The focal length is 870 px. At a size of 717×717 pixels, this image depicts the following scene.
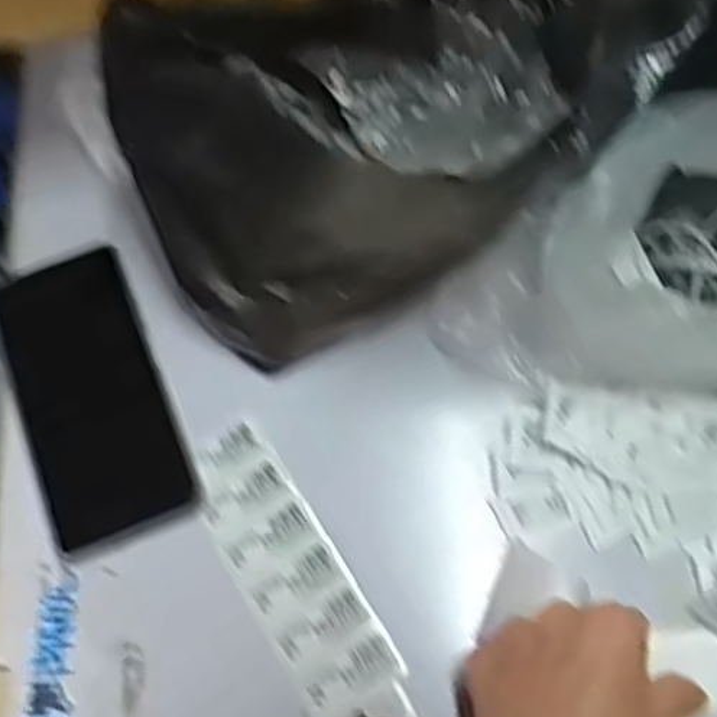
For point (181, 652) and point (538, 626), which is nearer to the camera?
point (538, 626)

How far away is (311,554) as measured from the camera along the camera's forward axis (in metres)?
0.44

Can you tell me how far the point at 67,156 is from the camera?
0.52m

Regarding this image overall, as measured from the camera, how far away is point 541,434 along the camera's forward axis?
0.44 m

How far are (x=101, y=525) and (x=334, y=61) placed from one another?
0.36m

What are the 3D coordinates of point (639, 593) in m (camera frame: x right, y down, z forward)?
(0.138, 0.115, 0.426)

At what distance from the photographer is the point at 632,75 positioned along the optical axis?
0.46 meters

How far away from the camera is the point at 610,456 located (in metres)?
0.43

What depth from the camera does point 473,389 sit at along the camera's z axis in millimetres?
454

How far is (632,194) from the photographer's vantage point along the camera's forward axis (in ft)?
1.32

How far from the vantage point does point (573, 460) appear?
0.43m

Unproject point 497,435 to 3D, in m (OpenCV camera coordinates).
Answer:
(0.072, 0.040, 0.446)

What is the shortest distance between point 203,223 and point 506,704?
25.4 centimetres

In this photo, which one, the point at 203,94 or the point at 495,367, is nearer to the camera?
the point at 203,94

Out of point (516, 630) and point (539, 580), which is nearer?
point (516, 630)

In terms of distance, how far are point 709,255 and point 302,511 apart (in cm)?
25.0

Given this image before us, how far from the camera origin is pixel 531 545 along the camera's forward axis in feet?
1.42

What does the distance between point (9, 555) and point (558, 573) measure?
10.88 inches

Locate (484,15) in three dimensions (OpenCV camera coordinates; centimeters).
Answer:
(5.1, -13.9, 35.2)

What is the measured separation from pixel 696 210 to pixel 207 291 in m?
0.26

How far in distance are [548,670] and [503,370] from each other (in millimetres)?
156
